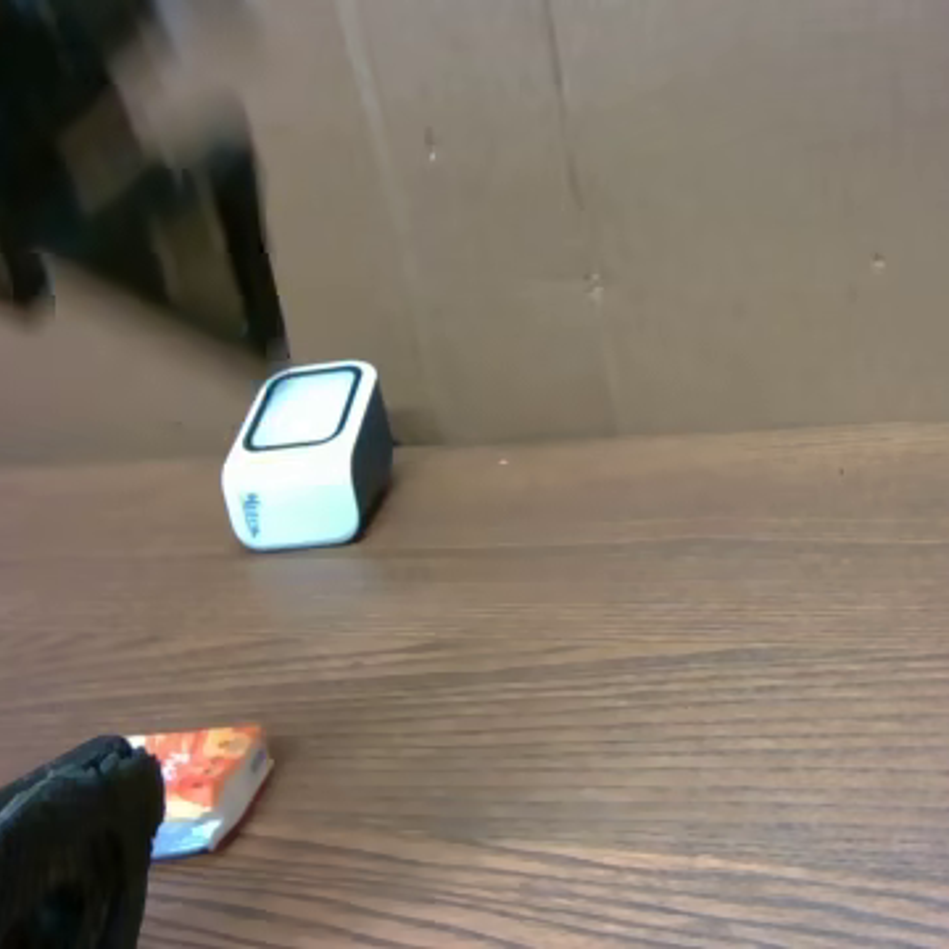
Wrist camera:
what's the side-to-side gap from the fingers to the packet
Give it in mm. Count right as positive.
-160

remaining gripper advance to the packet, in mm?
181

